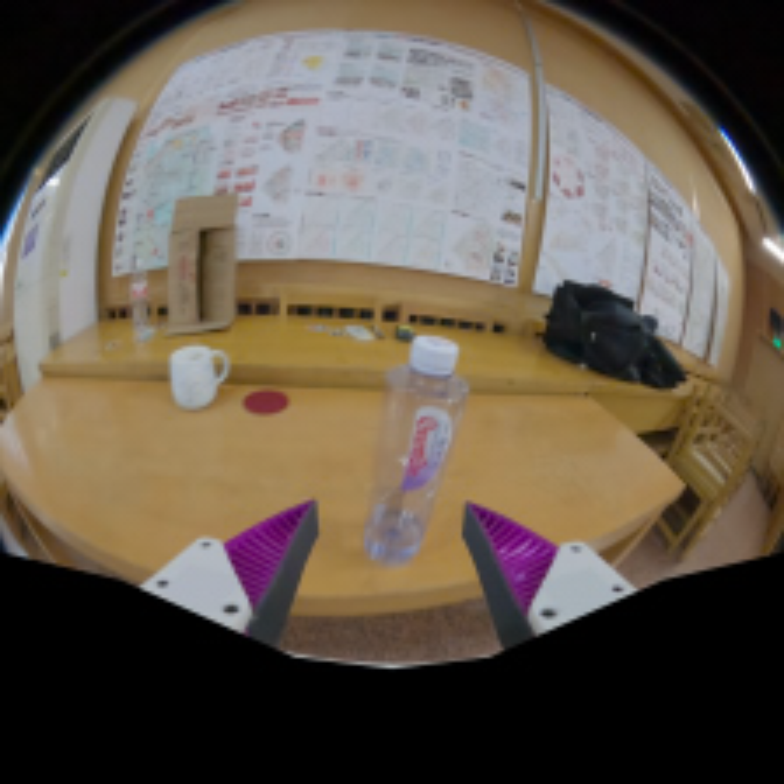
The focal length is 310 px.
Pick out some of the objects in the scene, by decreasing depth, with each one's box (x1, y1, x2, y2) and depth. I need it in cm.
black backpack: [542, 280, 686, 388]; 82.3 cm
brown cardboard box: [168, 196, 238, 336]; 70.3 cm
red round coaster: [245, 392, 287, 413]; 55.9 cm
white mug: [168, 346, 231, 410]; 45.6 cm
clear plastic bottle: [364, 336, 469, 564]; 20.0 cm

